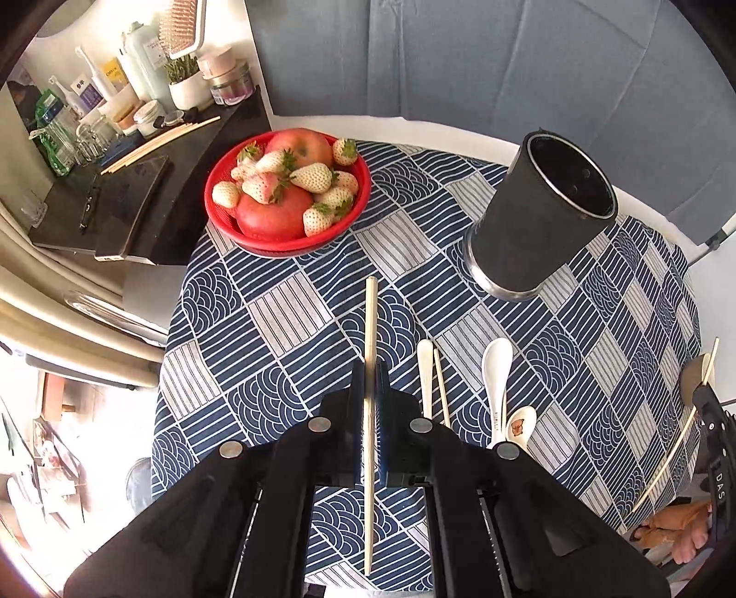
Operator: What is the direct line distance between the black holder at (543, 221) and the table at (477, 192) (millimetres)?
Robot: 188 mm
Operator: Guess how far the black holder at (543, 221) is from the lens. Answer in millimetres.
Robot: 190 mm
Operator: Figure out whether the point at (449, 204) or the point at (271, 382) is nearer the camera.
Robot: The point at (271, 382)
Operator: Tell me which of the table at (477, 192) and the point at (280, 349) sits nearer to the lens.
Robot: The point at (280, 349)
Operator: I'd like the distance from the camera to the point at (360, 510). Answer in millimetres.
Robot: 225 mm
